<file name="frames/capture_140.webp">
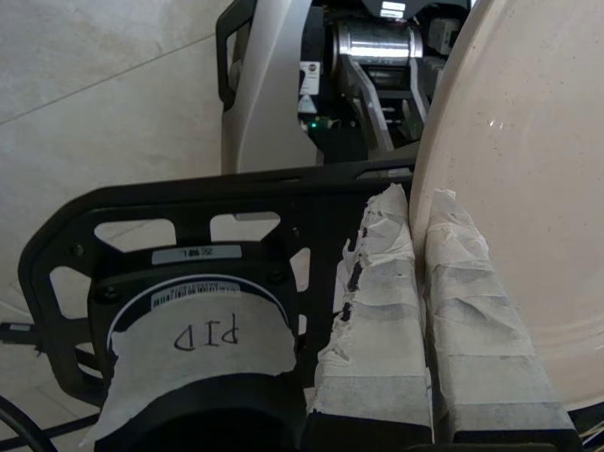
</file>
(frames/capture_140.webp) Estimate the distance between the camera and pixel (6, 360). 146.6 centimetres.
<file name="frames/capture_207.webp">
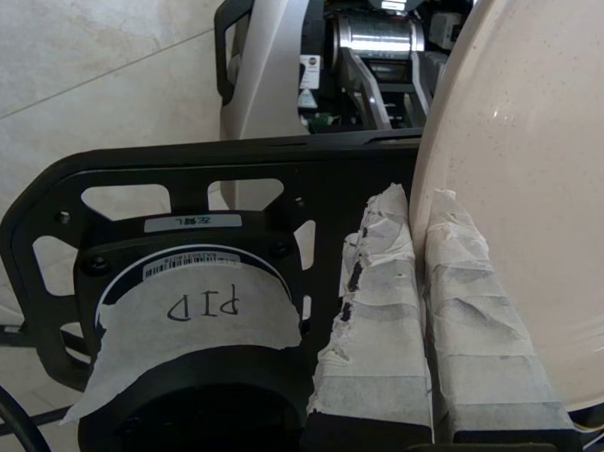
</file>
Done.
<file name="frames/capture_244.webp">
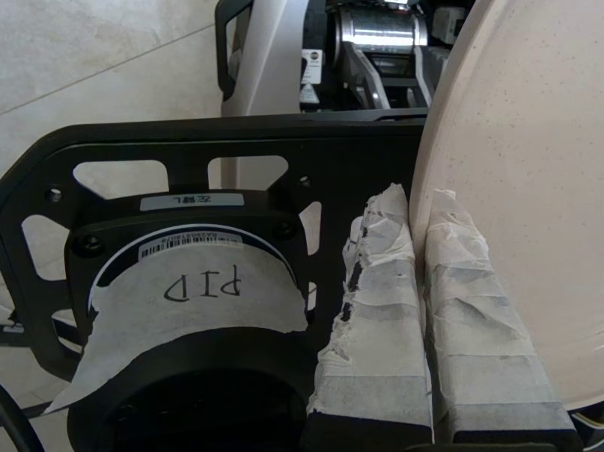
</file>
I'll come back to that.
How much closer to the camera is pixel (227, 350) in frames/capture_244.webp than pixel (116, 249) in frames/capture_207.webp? 5.4 centimetres.
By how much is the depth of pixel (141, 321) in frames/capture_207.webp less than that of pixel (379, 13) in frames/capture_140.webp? 64.2 centimetres.
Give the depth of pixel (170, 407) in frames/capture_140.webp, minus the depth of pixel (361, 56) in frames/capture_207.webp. -70.9 centimetres.
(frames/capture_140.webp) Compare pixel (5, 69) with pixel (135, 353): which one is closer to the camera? Pixel (135, 353).
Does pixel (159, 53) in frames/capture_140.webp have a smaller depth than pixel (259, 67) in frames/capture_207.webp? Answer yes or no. No.
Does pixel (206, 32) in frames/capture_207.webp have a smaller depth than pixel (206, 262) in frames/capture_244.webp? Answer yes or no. No.
